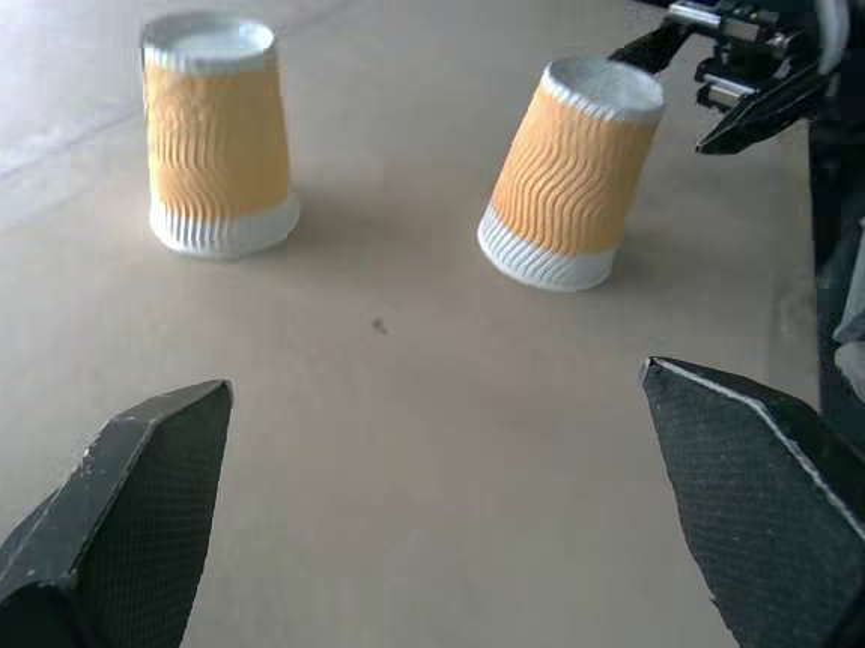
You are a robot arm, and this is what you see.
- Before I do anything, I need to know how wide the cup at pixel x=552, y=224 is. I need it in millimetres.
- 57 mm, roughly.
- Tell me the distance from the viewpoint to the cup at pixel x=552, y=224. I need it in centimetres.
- 26.4 cm from the camera.
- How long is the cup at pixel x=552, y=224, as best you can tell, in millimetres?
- Approximately 99 mm.
